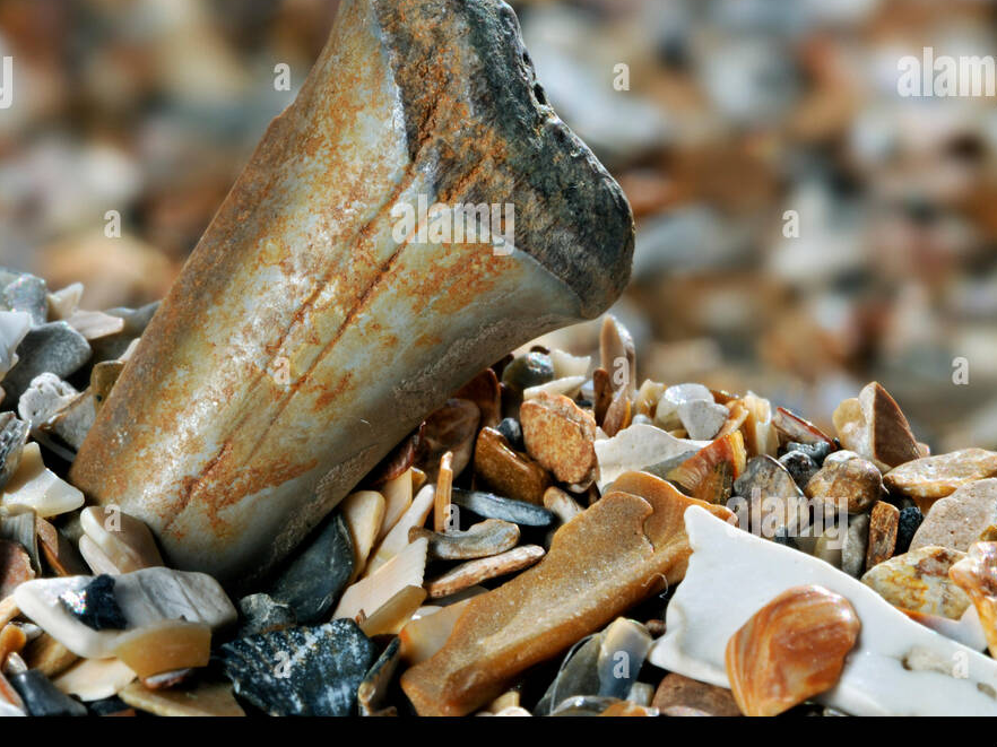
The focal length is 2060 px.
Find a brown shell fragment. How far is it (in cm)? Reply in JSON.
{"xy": [557, 596], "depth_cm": 9.7}
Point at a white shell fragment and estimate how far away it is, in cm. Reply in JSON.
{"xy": [875, 657], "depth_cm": 9.0}
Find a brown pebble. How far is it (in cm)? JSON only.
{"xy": [560, 436], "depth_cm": 10.8}
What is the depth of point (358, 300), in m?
0.094
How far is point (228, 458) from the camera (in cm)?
9.9
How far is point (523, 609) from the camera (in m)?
0.097
